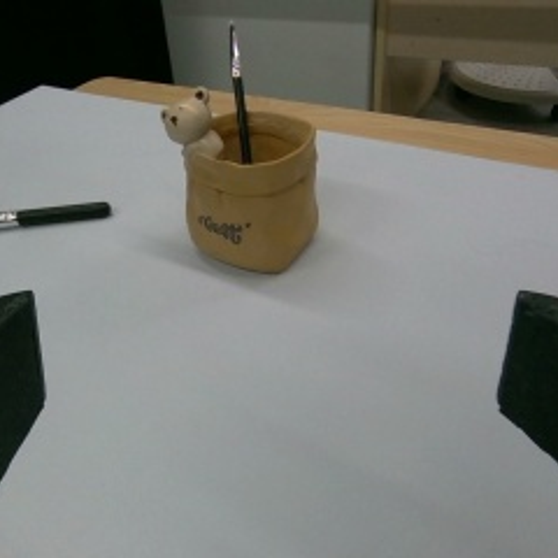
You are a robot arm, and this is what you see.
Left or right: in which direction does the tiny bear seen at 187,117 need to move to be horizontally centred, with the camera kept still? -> Right.
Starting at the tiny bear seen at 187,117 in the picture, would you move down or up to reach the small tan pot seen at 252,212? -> Down.
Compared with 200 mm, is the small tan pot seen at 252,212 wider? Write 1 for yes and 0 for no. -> 0
